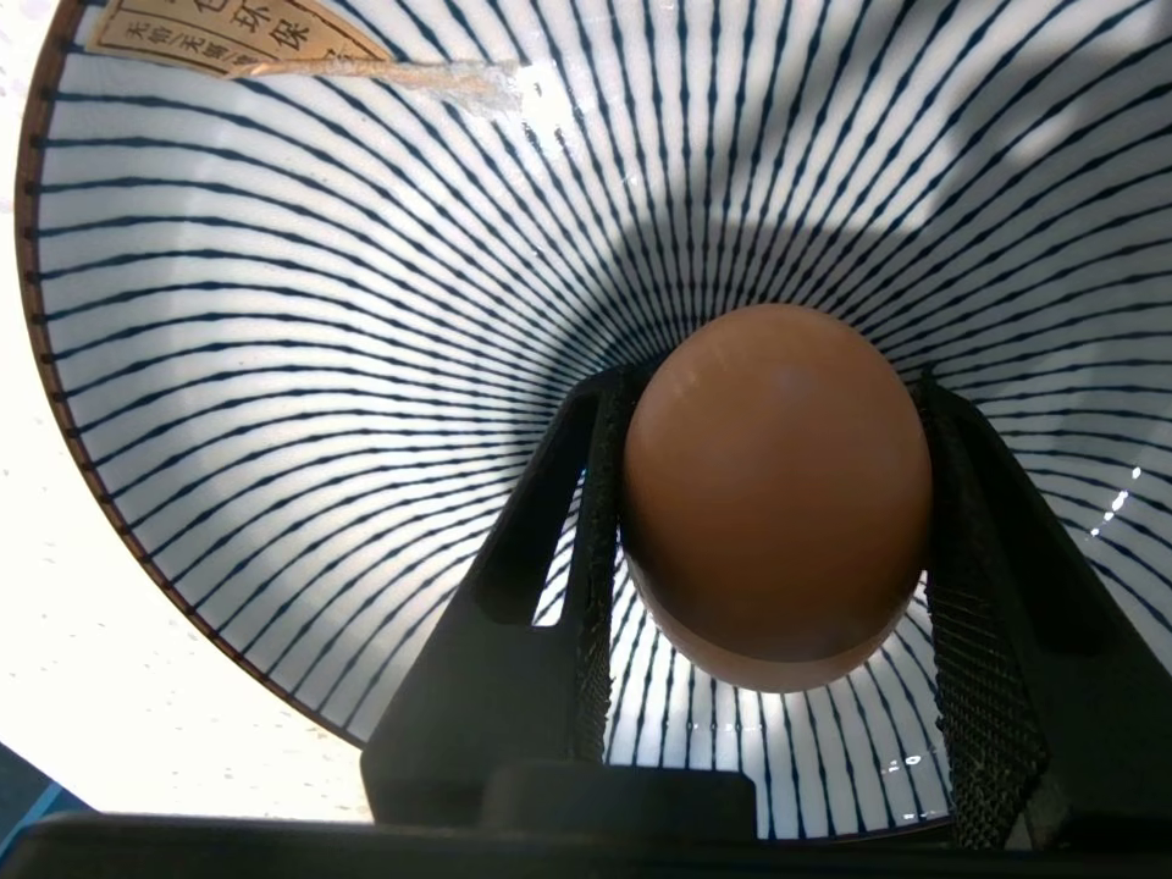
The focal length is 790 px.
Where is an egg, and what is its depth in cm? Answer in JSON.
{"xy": [777, 488], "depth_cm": 9.8}
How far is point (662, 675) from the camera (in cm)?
16.7
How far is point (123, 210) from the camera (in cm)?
10.1
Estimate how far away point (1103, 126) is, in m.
0.099
